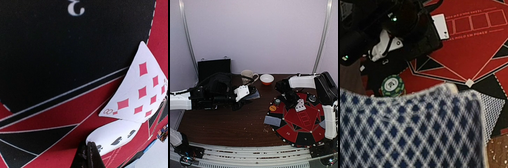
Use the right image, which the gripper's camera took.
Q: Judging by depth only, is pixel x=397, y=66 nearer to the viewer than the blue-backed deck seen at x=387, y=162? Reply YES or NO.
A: NO
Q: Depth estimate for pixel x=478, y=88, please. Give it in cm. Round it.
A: 36cm
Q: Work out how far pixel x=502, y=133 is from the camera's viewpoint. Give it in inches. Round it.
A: 12in
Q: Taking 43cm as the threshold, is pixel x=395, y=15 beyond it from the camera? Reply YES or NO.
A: NO
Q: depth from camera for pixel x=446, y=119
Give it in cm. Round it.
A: 5cm
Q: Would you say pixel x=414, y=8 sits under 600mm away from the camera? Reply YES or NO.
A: YES
